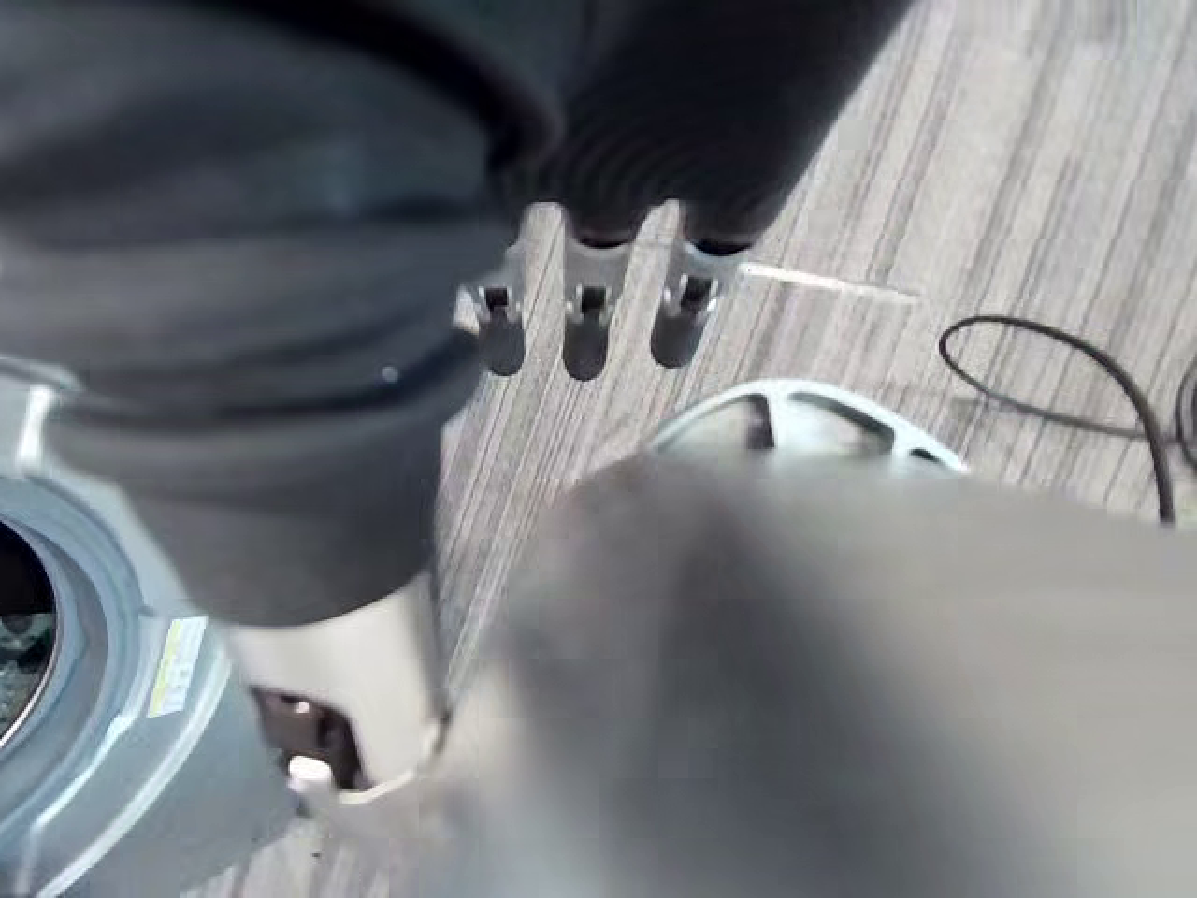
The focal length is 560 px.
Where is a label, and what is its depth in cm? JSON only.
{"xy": [184, 637], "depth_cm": 48.4}
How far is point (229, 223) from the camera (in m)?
0.04
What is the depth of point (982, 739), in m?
0.09
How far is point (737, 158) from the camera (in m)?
0.07
